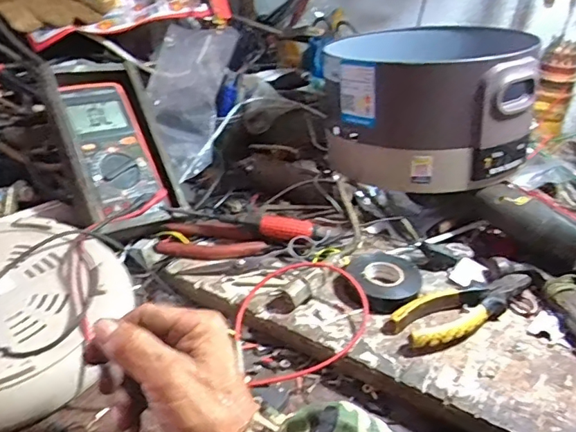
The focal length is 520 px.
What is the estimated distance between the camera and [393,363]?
437 mm

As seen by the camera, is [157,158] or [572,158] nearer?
[157,158]

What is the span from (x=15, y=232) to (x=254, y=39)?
54.3 cm

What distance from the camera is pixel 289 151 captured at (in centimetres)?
73.7

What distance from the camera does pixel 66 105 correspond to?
570 millimetres

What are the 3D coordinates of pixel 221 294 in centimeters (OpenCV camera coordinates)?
(-6.4, 7.6, 50.3)

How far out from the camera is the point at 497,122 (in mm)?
549

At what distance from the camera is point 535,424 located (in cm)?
39.2

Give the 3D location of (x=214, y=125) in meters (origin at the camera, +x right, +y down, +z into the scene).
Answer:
(-0.095, -0.116, 0.671)

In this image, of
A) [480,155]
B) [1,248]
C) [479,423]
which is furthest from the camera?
[480,155]

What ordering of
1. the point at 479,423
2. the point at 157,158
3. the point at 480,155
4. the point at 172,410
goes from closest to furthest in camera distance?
the point at 172,410, the point at 479,423, the point at 480,155, the point at 157,158

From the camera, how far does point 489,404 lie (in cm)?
40.7

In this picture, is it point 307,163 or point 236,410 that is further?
point 307,163

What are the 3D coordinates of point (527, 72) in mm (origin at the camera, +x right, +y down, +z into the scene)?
(258, -155, 562)

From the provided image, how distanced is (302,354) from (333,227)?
189 mm

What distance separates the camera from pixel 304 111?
76.1cm

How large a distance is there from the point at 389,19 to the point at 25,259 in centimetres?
89.2

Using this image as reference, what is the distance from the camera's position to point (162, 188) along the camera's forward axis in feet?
1.932

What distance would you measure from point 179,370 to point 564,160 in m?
0.649

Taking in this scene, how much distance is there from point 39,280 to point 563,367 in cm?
46.3

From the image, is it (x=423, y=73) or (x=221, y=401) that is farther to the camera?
(x=423, y=73)

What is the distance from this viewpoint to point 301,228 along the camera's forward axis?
0.548 metres

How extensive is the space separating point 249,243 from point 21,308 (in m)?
0.225
